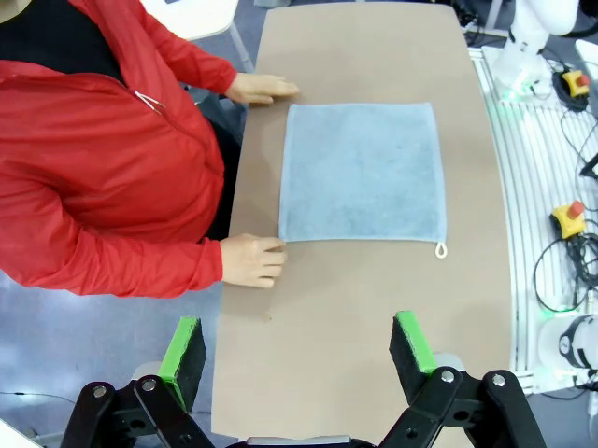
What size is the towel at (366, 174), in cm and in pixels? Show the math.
Actual span: about 35.8 cm
Opposite edges: (281, 174), (443, 174)
Apparent span = 443 - 281 = 162 px
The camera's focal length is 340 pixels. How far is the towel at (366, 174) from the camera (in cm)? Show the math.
Depth = focal length * actual span / apparent span = 340 * 35.8 / 162 = 75.1 cm
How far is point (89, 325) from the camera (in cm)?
171.8
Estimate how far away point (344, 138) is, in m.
0.749
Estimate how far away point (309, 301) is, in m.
0.656
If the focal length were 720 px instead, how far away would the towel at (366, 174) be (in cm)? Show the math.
Depth = focal length * actual span / apparent span = 720 * 35.8 / 162 = 159.1 cm
